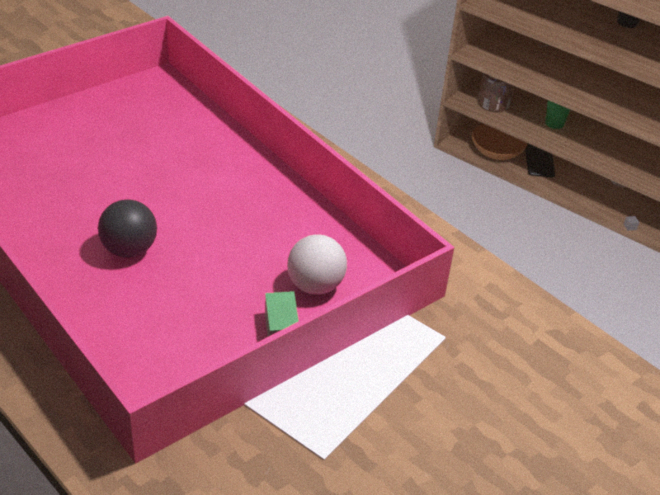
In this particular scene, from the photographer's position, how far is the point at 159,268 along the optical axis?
1139 millimetres

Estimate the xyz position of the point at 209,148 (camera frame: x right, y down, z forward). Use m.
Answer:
(-0.158, -0.130, 1.315)

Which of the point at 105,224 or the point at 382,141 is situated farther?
the point at 382,141

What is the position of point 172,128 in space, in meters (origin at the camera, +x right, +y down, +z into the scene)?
(-0.212, -0.161, 1.345)

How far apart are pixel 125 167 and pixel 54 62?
198mm

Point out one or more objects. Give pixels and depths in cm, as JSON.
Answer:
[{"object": "ball", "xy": [127, 228], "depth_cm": 110.4}, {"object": "block", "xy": [280, 311], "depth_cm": 105.7}]

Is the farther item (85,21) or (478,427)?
(85,21)

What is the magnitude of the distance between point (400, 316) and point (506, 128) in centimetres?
152.6

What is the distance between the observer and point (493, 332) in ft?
3.606

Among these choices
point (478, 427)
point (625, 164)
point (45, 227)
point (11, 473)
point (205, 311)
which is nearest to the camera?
point (478, 427)

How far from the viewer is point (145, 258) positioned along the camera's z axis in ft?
3.771

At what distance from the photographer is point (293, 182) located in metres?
1.272

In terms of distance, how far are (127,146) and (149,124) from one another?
0.188 ft

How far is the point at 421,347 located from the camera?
107.3 centimetres

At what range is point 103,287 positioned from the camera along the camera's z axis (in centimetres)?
111.0

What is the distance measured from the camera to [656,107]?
2.388 meters

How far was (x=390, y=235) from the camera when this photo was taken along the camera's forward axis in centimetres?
116.9

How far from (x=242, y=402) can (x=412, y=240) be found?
281 millimetres
